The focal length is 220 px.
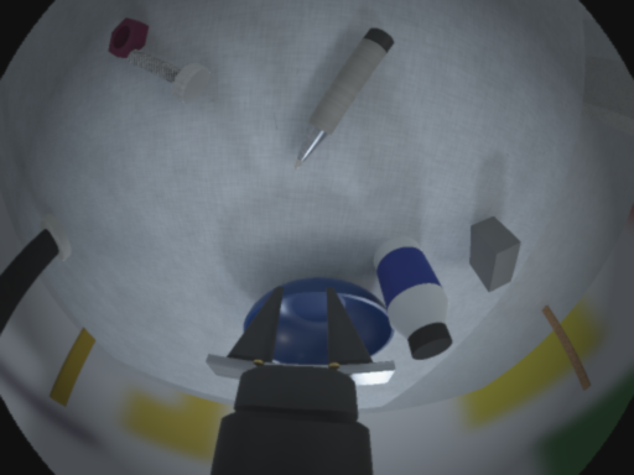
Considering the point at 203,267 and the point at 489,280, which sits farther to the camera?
the point at 203,267

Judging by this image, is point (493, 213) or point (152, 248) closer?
point (493, 213)

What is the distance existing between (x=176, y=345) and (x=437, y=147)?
20.01 inches

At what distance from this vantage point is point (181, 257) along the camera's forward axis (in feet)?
0.68

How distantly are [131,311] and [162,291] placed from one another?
0.15 metres

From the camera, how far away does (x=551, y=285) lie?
1234 millimetres

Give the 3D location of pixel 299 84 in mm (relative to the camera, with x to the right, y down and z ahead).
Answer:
(-12, -102, 122)

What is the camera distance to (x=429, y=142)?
142 millimetres

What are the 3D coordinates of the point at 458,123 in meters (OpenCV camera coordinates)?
(0.110, -0.089, 0.130)

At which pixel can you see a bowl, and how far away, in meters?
[310,319], 0.253 meters

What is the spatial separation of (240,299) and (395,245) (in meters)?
0.18

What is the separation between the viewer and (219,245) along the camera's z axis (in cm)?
19.7

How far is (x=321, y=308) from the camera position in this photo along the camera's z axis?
24.0cm

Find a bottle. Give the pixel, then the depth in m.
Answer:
(412, 297), 0.135 m

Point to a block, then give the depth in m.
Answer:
[493, 252], 0.148 m

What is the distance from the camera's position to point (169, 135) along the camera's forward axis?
136 millimetres

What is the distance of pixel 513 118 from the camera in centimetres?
11.8

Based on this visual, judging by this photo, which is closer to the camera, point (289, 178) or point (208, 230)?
point (289, 178)

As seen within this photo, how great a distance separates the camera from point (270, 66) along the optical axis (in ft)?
0.37

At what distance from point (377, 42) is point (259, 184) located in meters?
0.13

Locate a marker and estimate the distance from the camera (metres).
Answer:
(344, 89), 0.110 metres
